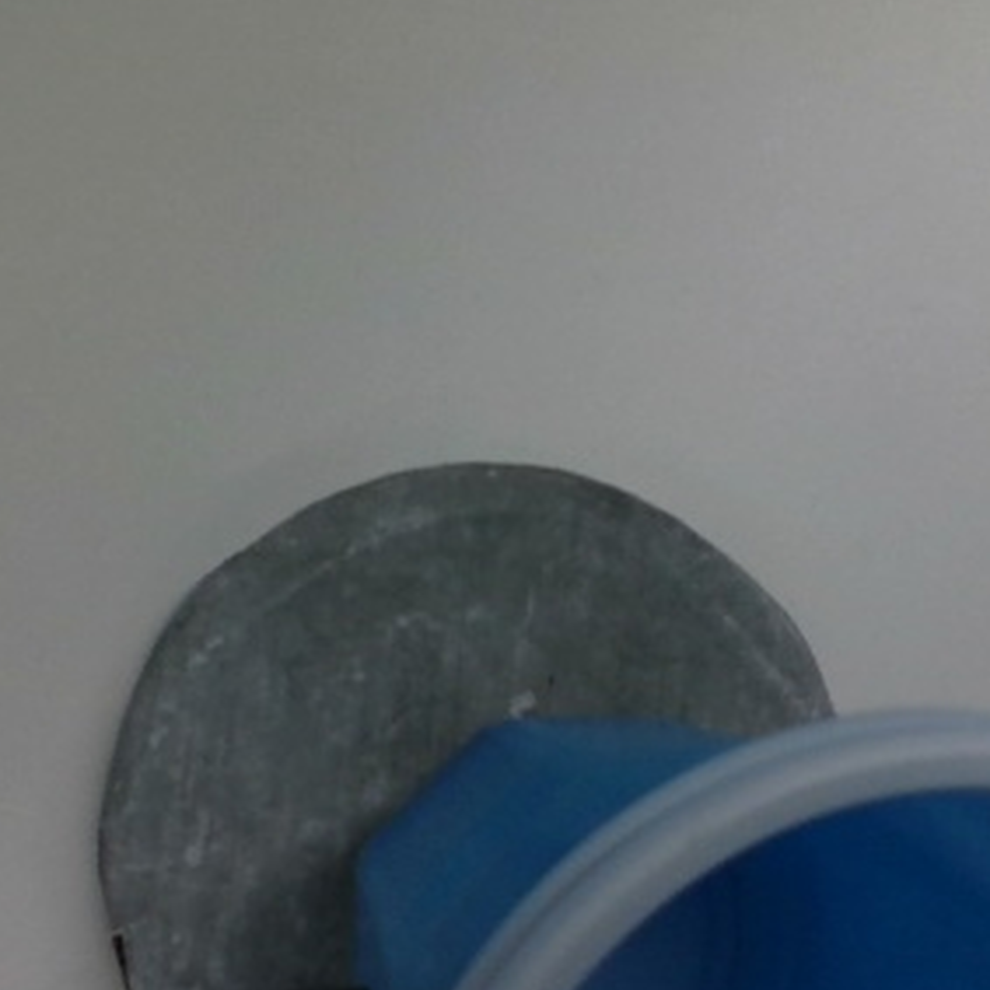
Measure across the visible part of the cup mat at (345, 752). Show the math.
True span: about 8.0 cm
Opposite edges: (102, 908), (691, 531)
Span in pixels = sqrt((691 - 102)^2 + (908 - 531)^2) = 699 px
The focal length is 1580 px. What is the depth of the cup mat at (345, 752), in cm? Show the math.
Distance = focal length * true span / span in pixels = 1580 * 8.0 / 699 = 18.1 cm
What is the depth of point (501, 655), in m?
0.183
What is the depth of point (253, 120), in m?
0.187
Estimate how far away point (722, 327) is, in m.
0.190
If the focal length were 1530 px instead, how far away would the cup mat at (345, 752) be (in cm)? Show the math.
Distance = focal length * true span / span in pixels = 1530 * 8.0 / 699 = 17.5 cm
